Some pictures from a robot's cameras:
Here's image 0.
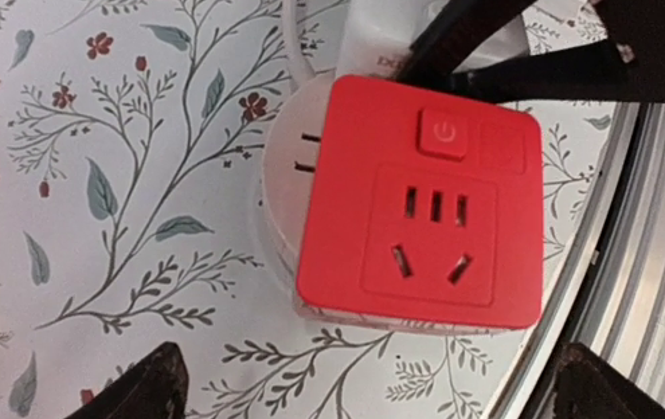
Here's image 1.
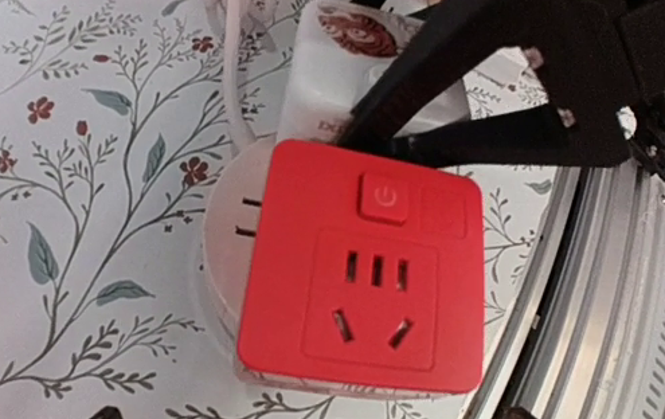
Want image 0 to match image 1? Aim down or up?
up

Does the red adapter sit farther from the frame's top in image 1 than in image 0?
yes

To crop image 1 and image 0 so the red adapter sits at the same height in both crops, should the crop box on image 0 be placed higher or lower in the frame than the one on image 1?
higher

